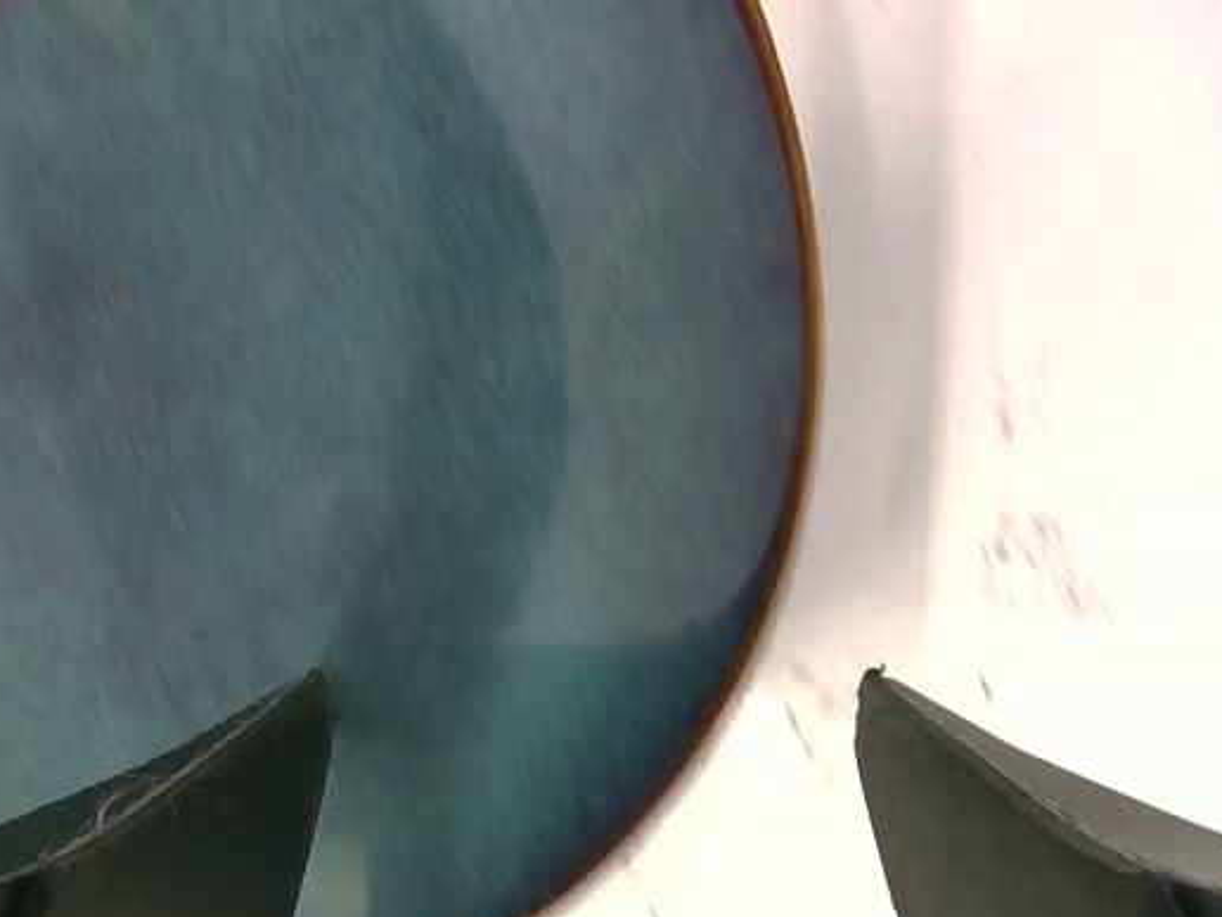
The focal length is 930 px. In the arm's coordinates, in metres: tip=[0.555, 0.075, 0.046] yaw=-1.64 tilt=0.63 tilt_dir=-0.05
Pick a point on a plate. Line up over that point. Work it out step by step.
Plate: at (361, 342)
Going straight down, the gripper lands at: (591, 681)
Offset right in the picture ~ -0.035 m
Offset up in the picture ~ 0.056 m
Picture right, in the arm's axes = (cos(yaw), sin(yaw)) = (cos(-1.64), sin(-1.64)) = (-0.069, -0.998)
Picture up, in the arm's axes = (-sin(yaw), cos(yaw)) = (0.998, -0.069)
Move = offset right * picture right + offset up * picture up = -0.035 * (-0.069, -0.998) + 0.056 * (0.998, -0.069) = (0.058, 0.031) m
Goal = tip + move = (0.555, 0.075) + (0.058, 0.031) = (0.613, 0.106) m
Distance to move = sqrt(0.058**2 + 0.031**2) = 0.066 m
Lined up to begin with (within 0.02 m)? 0.066 >= 0.02, so no
